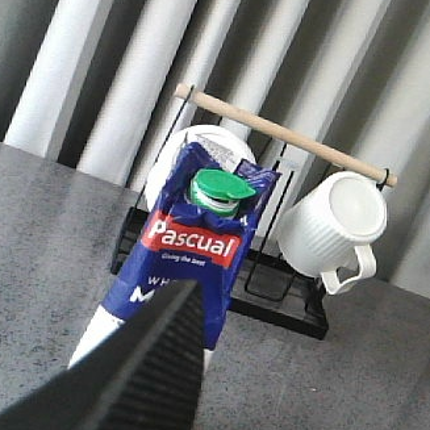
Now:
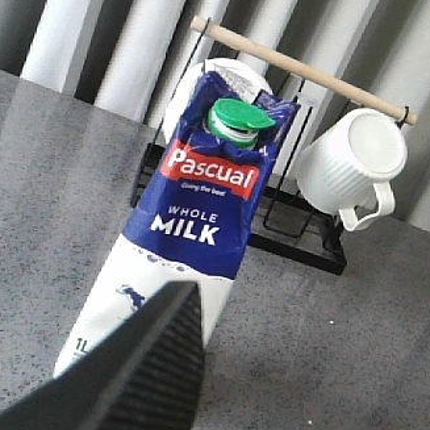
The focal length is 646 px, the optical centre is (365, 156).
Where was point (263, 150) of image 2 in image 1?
[243, 220]
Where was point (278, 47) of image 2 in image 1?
[260, 111]
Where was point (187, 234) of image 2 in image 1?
hidden
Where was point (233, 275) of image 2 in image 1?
[212, 345]
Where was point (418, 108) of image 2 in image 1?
[399, 170]
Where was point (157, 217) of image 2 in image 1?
[136, 289]
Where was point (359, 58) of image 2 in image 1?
[341, 119]
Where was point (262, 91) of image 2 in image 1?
[243, 160]
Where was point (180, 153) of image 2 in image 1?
[161, 224]
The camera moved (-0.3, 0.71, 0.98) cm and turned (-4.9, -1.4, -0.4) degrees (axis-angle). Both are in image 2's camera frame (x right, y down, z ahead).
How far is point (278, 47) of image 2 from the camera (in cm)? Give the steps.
Same point in image 1: (260, 111)
Lens distortion: small
Without the rotation = (260, 111) rotated by (4.9, 1.4, 0.4) degrees = (276, 55)
Parallax in y = 55 - 47 = 8 px, too small to triangulate
Estimated depth: about 81.5 cm
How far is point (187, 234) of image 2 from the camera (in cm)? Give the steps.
Same point in image 1: hidden, so can't triangulate
Estimated depth: about 35.3 cm
